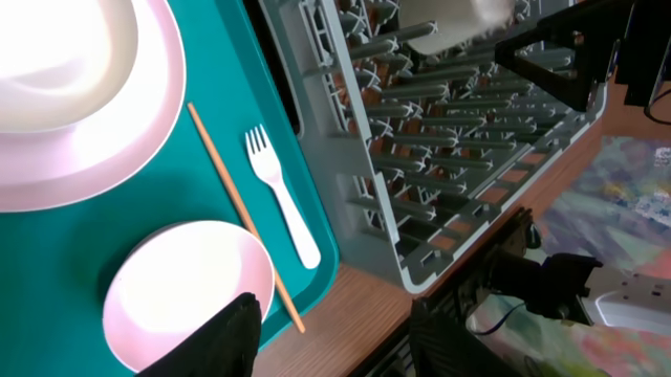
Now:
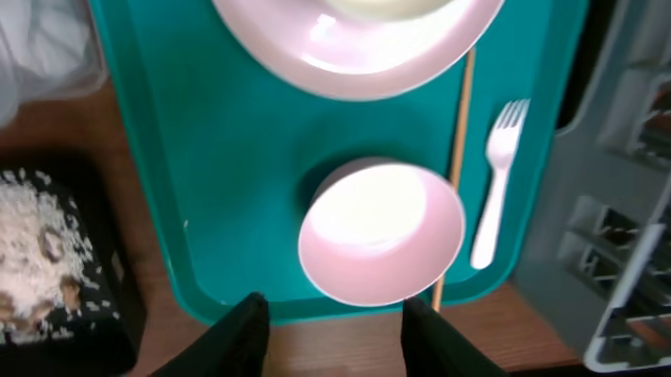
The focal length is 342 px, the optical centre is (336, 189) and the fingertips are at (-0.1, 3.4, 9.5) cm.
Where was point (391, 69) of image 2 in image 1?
[125, 149]
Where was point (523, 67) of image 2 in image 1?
[243, 99]
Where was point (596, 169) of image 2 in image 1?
[332, 152]
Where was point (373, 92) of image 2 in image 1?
[119, 177]
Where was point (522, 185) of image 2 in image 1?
[302, 185]
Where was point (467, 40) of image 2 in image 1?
[174, 100]
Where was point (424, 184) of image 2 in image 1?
[215, 230]
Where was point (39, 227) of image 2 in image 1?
out of view
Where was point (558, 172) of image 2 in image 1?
[316, 164]
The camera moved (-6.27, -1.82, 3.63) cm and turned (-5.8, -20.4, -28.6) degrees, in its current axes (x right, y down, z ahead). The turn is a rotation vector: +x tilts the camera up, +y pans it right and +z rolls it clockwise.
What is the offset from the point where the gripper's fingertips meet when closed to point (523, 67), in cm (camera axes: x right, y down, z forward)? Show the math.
Same point in image 1: (243, 99)
Lens distortion: small
With the camera's turn undone = (243, 99) rotated by (5.8, 20.4, 28.6) degrees = (426, 58)
Parallax in x = 426 − 523 = -97 px
Pixels from centre = 426 − 336 = 90 px
Depth = (focal length × move right − pixels from centre × move ahead) ÷ parallax = (342 × (-6.27) − 90 × 3.63) ÷ (-97) = (-2144.34 − 326.7) ÷ (-97) = -2471.04 ÷ (-97) = 25.5 cm
Right of the camera ≈ 14.1 cm
Down from the camera ≈ -9.2 cm
From the fingertips = (right, down, depth) − fingertips = (14.1, -9.2, 25.5) − (-0.1, 3.4, 9.5) = (14.2, -12.6, 16.0) cm
Between the fingers? no
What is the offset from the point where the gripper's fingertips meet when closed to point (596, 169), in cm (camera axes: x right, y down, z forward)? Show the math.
Same point in image 1: (332, 152)
Lens distortion: small
With the camera's turn undone = (332, 152) rotated by (5.8, 20.4, 28.6) degrees = (484, 148)
Parallax in x = 484 − 596 = -112 px
Pixels from centre = 484 − 336 = 148 px
Depth = (focal length × move right − pixels from centre × move ahead) ÷ parallax = (342 × (-6.27) − 148 × 3.63) ÷ (-112) = (-2144.34 − 537.24) ÷ (-112) = -2681.58 ÷ (-112) = 23.9 cm
Right of the camera ≈ 18.4 cm
Down from the camera ≈ -1.5 cm
From the fingertips = (right, down, depth) − fingertips = (18.4, -1.5, 23.9) − (-0.1, 3.4, 9.5) = (18.5, -4.9, 14.4) cm
Between the fingers? no
